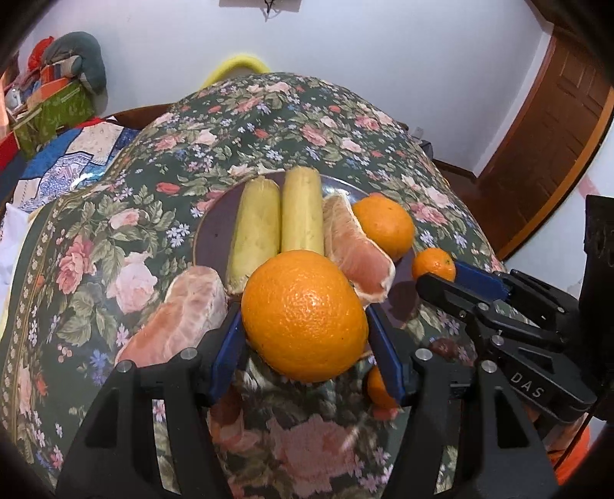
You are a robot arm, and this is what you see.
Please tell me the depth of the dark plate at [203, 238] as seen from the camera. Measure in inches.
6.9 inches
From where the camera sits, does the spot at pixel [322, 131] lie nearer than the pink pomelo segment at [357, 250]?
No
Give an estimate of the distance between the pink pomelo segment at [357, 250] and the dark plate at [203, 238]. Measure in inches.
4.6 inches
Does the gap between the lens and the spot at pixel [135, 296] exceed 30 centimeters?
No
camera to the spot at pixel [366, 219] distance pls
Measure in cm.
18.2 centimeters
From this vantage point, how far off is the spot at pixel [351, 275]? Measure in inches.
6.1 inches
